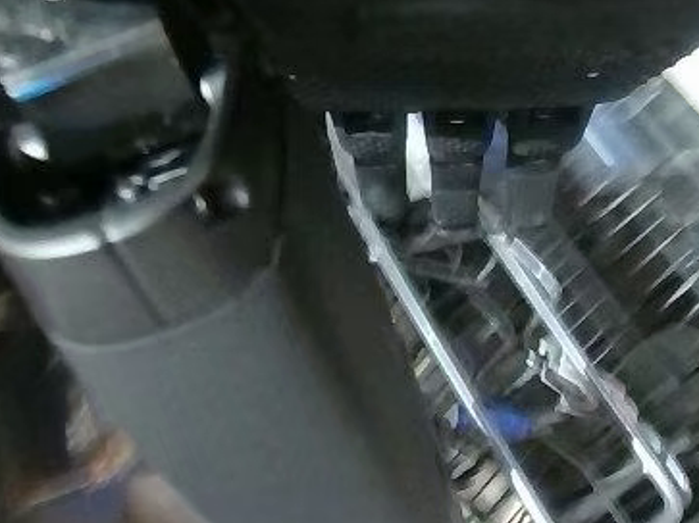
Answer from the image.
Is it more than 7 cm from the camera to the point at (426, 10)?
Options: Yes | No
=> No
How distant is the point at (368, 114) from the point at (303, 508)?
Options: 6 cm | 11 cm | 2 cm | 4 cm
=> 6 cm
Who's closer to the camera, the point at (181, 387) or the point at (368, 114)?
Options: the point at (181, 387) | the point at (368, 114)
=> the point at (181, 387)
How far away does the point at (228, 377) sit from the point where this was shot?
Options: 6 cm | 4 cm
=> 6 cm
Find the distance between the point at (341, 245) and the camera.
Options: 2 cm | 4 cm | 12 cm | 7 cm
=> 7 cm
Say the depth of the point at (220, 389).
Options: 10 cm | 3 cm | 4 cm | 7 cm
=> 7 cm
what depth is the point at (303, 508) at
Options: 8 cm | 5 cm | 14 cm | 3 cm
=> 8 cm
